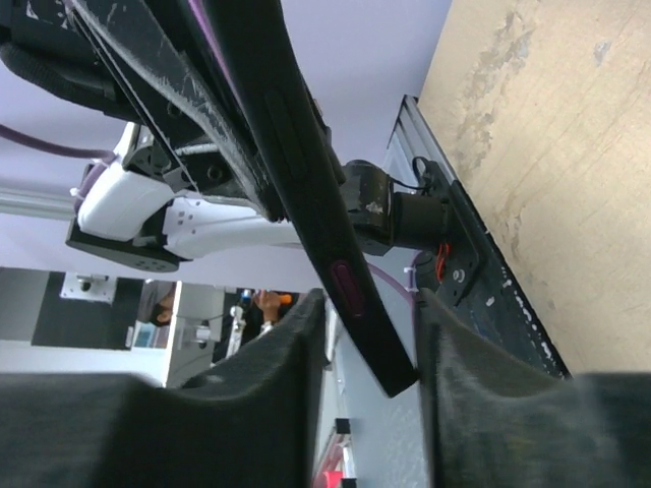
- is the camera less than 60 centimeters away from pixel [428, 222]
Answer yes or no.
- yes
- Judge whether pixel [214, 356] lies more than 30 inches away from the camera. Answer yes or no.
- yes
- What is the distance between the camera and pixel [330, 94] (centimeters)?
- 69.2 centimeters
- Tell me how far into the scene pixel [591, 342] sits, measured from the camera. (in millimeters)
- 273 millimeters
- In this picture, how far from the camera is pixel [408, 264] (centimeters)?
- 59.9 centimeters
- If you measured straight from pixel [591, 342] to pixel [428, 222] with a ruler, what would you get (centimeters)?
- 22.9 centimeters
